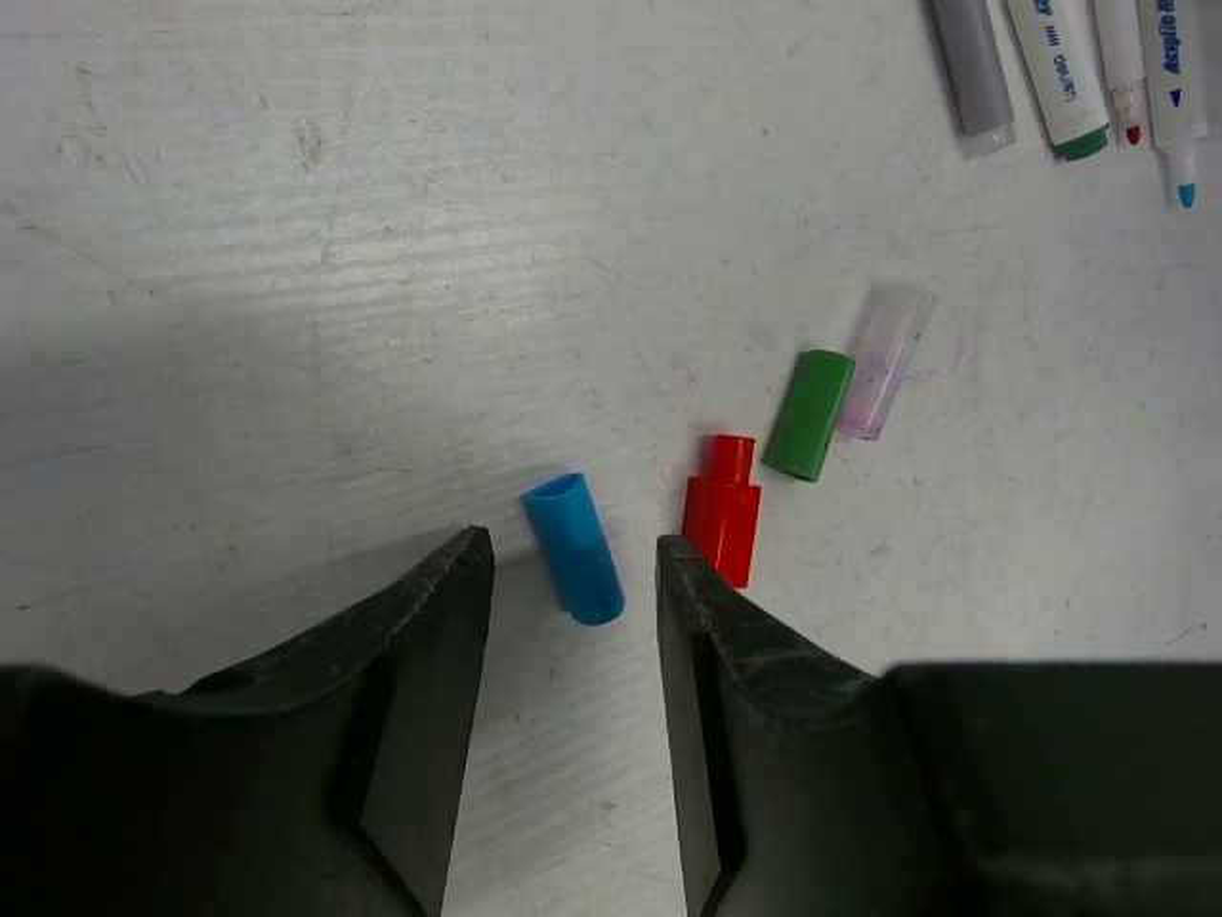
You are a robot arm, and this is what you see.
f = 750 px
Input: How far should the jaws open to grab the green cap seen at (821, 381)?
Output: 1.3 centimetres
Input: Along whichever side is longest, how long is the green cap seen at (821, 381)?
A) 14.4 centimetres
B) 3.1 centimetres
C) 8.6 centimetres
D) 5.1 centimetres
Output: B) 3.1 centimetres
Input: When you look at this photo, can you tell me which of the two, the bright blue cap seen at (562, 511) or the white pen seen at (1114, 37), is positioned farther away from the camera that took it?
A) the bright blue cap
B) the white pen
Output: B) the white pen
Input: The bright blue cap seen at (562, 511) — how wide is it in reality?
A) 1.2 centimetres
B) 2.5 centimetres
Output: A) 1.2 centimetres
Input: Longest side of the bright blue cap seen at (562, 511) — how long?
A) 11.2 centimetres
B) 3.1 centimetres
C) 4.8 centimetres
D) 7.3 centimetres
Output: B) 3.1 centimetres
